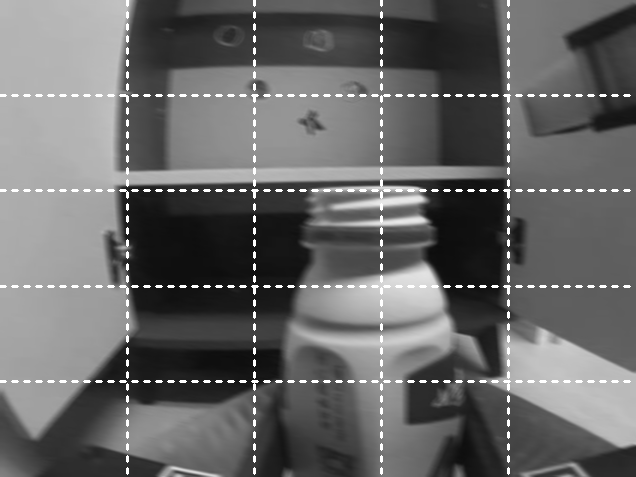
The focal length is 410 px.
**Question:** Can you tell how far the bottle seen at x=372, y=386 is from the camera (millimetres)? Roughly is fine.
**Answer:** 97 mm, roughly.

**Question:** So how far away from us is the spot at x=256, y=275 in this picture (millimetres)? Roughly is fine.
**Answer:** That's 705 mm.

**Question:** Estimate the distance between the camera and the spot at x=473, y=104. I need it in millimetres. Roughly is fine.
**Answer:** Estimated at 546 mm.

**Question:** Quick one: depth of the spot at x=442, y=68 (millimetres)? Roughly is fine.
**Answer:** Maybe 638 mm.

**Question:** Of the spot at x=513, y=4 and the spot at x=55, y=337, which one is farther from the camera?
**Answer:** That's the spot at x=513, y=4.

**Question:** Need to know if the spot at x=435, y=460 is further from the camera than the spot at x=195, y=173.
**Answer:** Nope

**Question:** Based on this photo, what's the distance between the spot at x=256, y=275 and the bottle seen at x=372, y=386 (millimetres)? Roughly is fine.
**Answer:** I get 621 mm.

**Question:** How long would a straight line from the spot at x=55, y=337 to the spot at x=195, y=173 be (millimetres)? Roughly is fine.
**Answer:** 243 mm

